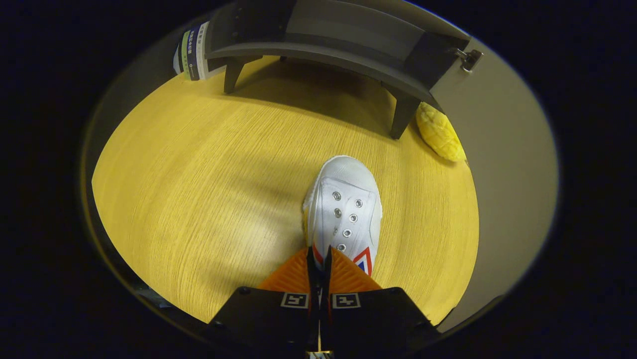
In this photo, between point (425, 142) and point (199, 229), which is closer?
point (199, 229)

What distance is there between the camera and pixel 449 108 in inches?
4.32

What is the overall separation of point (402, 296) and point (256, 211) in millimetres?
157

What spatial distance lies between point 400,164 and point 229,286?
29.5cm

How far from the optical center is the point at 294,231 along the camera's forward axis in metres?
0.162

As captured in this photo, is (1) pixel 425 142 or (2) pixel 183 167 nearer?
(2) pixel 183 167

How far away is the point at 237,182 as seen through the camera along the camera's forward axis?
0.171 meters

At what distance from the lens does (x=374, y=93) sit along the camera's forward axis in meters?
0.303

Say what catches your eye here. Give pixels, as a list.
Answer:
- shoe (344,209)

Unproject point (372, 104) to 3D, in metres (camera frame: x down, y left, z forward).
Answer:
(-0.185, -0.100, 0.278)

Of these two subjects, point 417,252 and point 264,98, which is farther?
point 264,98

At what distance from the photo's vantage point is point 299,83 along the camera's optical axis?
0.885 feet

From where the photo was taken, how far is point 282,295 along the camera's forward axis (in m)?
0.068

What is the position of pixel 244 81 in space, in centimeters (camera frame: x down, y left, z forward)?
(-26.4, 17.2, 25.4)

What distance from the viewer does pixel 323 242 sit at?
13.4cm

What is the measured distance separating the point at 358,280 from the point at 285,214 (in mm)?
107

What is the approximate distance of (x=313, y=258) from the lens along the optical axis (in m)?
0.128

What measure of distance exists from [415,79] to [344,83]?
193 millimetres
